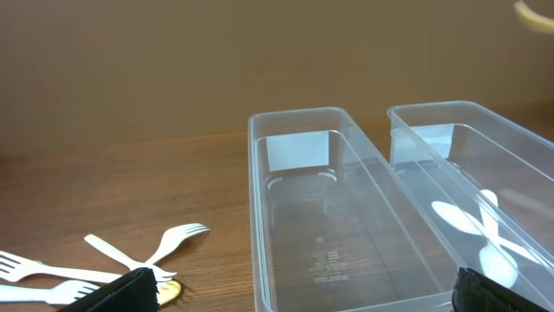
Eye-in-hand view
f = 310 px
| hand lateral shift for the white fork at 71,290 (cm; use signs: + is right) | -22.1 |
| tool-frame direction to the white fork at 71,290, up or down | down |
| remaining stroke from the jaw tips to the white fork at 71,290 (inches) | 5.5 |
